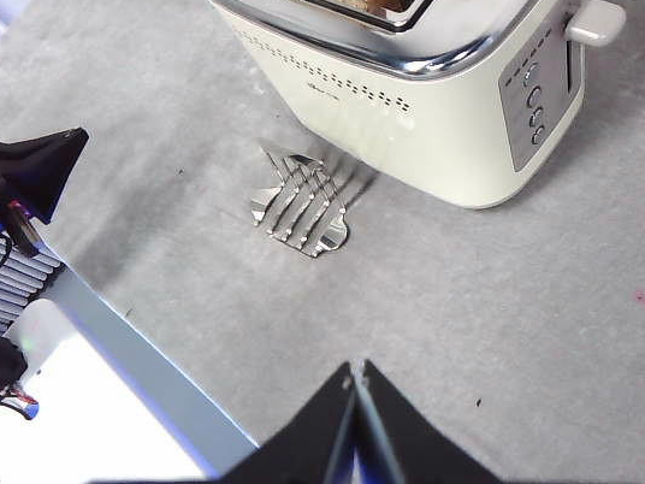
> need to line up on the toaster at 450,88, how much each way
5 cm right, 6 cm up.
